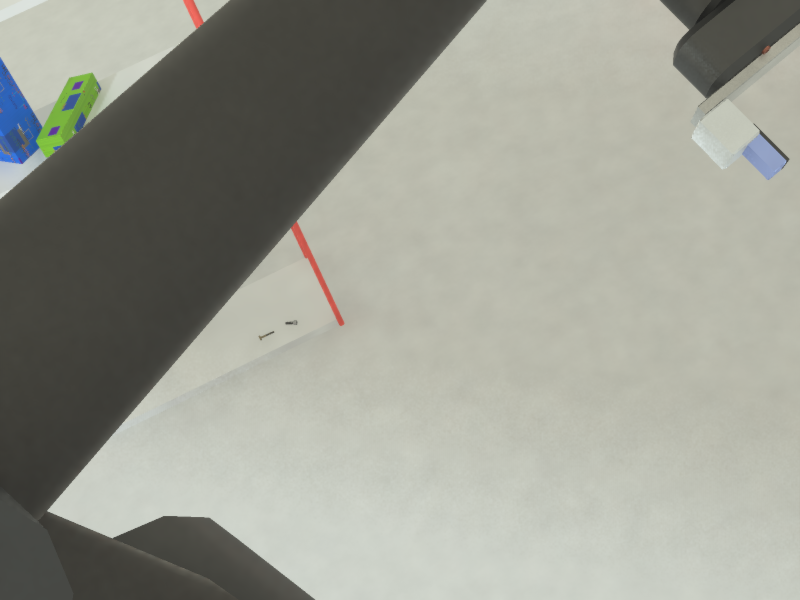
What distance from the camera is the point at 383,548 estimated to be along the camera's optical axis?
1928mm

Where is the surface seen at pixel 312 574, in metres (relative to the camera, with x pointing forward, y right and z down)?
(1.934, -0.137, 0.430)

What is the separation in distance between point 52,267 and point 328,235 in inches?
87.78

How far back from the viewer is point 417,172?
8.657ft

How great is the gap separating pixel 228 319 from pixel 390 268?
337 millimetres

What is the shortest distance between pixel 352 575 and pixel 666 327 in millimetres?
672

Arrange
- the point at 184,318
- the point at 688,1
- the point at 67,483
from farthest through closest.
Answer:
the point at 688,1 > the point at 184,318 > the point at 67,483

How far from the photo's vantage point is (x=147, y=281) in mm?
363

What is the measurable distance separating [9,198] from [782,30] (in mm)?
398

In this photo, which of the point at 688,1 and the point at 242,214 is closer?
the point at 242,214

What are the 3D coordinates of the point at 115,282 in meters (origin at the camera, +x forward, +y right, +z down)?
(0.354, -0.082, -0.005)

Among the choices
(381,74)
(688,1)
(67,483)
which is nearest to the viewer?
(67,483)

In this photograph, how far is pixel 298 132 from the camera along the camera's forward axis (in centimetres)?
42.1

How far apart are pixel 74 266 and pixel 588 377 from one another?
176.2cm

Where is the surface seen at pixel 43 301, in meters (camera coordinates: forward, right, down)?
(0.340, -0.098, 0.000)

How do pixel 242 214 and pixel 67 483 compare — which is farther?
pixel 242 214

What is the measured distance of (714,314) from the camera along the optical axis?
2.075 meters

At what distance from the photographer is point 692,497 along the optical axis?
1.821 metres

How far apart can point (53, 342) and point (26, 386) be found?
0.015 metres

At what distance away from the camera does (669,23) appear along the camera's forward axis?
2760 mm

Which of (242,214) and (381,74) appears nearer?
(242,214)

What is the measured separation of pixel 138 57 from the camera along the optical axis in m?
3.456

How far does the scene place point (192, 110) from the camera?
15.66 inches
